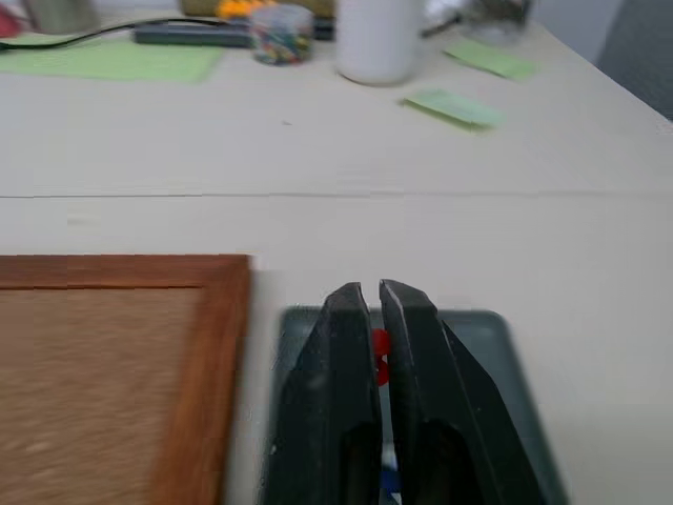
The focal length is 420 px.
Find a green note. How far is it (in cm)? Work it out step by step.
Location: (482, 57)
Endpoints: (449, 46), (533, 73)
Size in the image = sqrt((533 - 449)^2 + (73 - 46)^2) = 88 px
Physical size ≈ 9.3 cm
Distance from the camera = focal length * physical size / size in the image = 420 * 9.3 / 88 = 44.4 cm
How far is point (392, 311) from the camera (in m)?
0.08
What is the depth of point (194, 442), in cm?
12.9
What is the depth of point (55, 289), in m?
0.17
